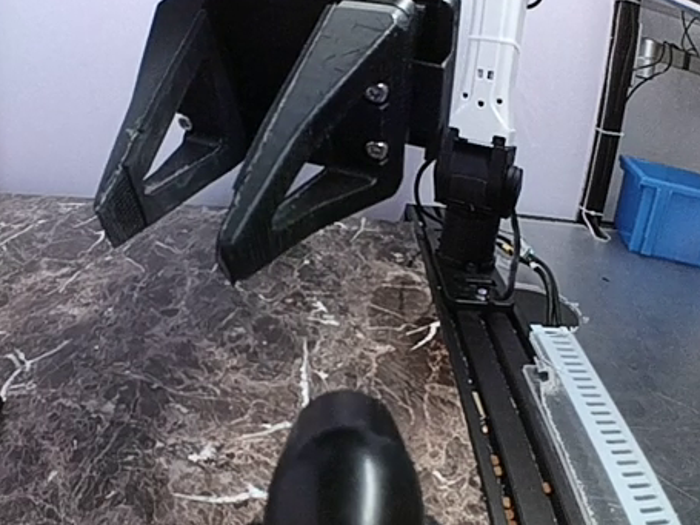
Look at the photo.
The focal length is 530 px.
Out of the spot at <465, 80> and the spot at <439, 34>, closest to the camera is the spot at <439, 34>.
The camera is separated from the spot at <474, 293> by 0.515 metres.
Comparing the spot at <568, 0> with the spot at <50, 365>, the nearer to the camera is the spot at <50, 365>.
